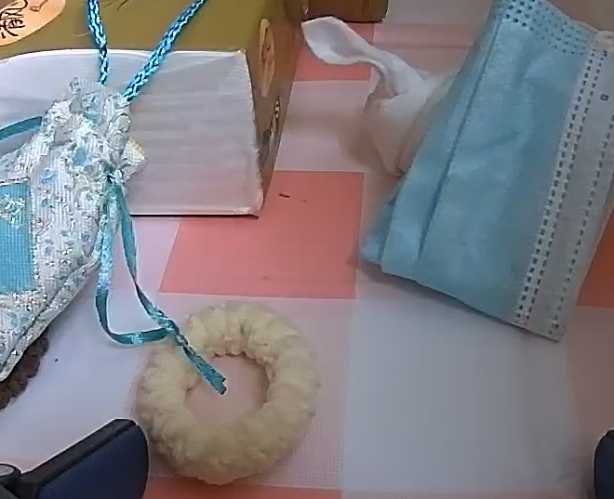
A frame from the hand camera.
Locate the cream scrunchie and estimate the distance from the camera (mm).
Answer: column 229, row 401, 162 mm
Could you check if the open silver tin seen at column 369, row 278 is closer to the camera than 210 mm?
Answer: I don't see an open silver tin.
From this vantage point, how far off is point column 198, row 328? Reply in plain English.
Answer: Relative to the camera, point column 198, row 328 sits at a depth of 167 mm.
